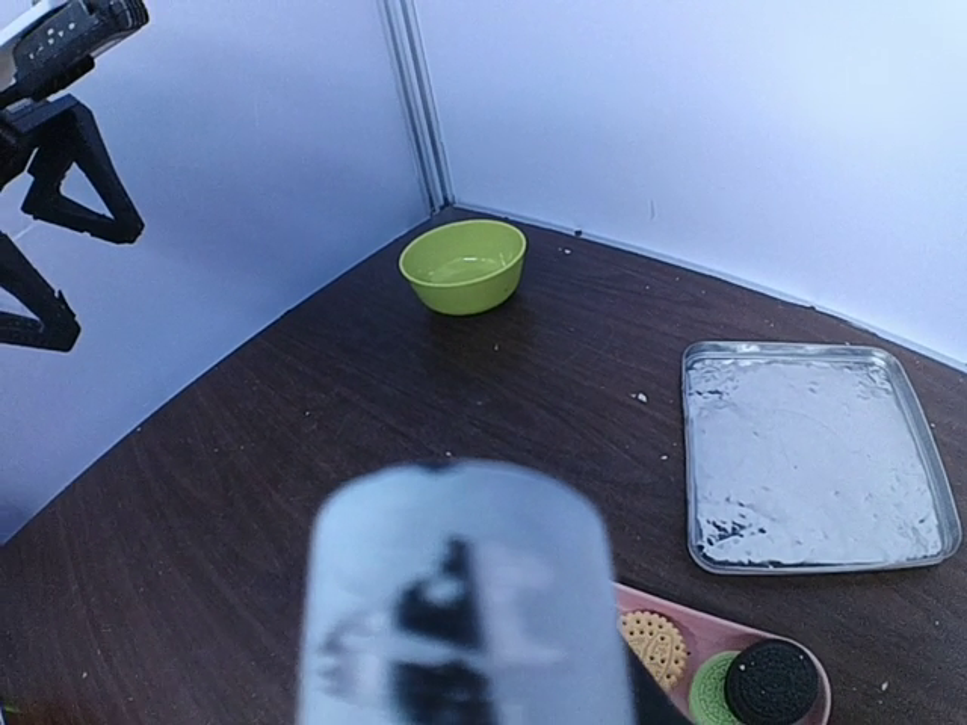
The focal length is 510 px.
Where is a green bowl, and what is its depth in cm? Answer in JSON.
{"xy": [464, 256], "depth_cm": 49.4}
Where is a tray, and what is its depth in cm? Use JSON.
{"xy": [818, 476], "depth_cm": 27.7}
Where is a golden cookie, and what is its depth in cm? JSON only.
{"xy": [656, 641], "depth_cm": 21.6}
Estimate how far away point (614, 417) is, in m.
0.347
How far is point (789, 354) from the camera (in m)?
0.357
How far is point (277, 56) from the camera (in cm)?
44.5
